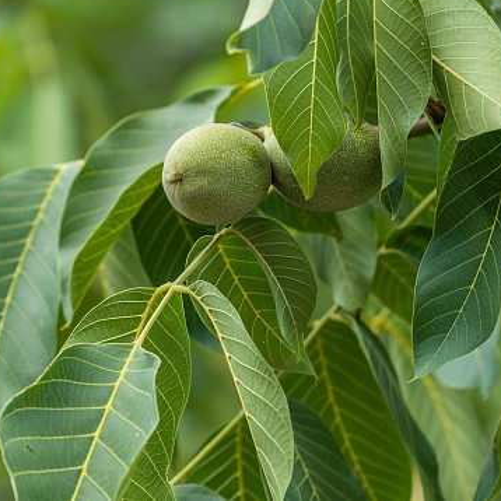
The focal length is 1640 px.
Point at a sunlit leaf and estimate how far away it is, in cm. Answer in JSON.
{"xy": [379, 30], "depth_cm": 64.4}
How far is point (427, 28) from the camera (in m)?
0.655
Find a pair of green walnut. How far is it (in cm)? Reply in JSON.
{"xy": [253, 163], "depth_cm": 67.8}
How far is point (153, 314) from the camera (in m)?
0.658
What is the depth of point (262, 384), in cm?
62.9
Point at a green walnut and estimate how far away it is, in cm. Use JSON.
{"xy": [216, 174], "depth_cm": 66.6}
